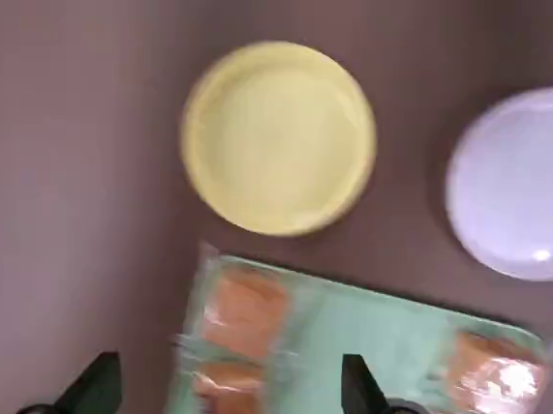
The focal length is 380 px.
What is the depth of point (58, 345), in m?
0.44
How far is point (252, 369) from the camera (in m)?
0.43
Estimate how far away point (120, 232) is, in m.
0.42
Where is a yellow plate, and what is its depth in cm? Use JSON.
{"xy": [276, 135], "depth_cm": 38.5}
